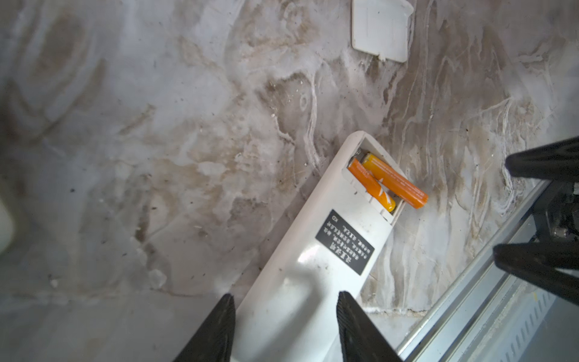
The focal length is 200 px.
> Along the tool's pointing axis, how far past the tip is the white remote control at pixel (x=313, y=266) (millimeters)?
15 mm.
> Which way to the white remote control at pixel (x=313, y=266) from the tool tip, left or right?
Right.
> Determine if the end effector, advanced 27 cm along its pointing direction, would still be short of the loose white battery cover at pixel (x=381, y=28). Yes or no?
No.
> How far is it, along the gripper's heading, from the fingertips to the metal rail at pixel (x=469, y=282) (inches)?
2.6 in.
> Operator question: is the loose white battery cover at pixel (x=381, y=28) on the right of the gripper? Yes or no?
Yes.
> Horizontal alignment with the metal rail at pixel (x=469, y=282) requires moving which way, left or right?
Right.
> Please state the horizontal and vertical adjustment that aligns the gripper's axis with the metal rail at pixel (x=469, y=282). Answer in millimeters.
170 mm right, 65 mm down.
